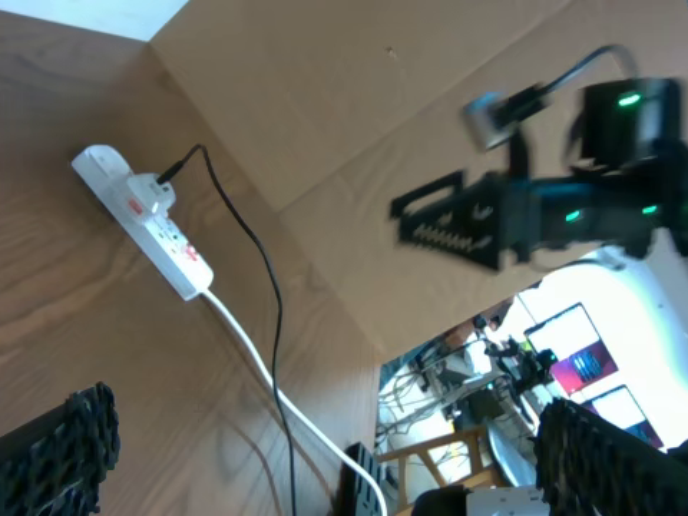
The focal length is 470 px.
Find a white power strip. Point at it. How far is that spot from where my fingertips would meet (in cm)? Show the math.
Where the fingertips would meet: at (324, 423), depth ~ 9.5 cm
White power strip: at (135, 199), depth ~ 51.1 cm
Forward = object depth - fingertip depth = 51.1 - 9.5 = 41.6 cm
Right of the fingertips ~ -21.2 cm
Down from the fingertips ~ -9.8 cm
Distance = sqrt(forward**2 + right**2 + down**2) = sqrt(41.6**2 + (-21.2)**2 + (-9.8)**2) = 47.7 cm
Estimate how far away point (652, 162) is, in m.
0.362
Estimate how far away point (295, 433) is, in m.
0.607
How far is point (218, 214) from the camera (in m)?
0.764
